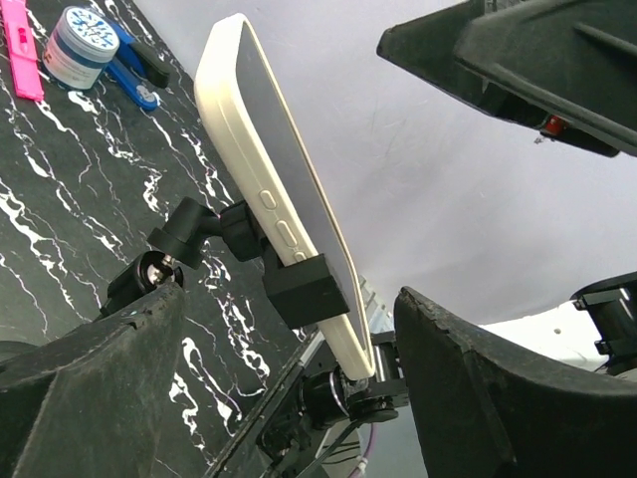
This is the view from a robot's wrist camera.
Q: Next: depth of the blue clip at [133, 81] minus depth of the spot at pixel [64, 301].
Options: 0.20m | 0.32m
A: 0.20m
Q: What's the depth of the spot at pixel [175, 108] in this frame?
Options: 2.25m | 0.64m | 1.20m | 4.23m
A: 0.64m
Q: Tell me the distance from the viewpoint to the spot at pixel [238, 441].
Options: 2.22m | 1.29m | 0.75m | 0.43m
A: 0.43m
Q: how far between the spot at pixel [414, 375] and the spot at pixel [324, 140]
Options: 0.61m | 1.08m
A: 0.61m
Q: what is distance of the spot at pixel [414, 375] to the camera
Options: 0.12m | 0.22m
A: 0.12m
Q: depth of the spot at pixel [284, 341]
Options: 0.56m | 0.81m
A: 0.56m
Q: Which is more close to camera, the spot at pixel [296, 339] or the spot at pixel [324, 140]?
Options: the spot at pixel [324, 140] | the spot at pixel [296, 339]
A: the spot at pixel [296, 339]
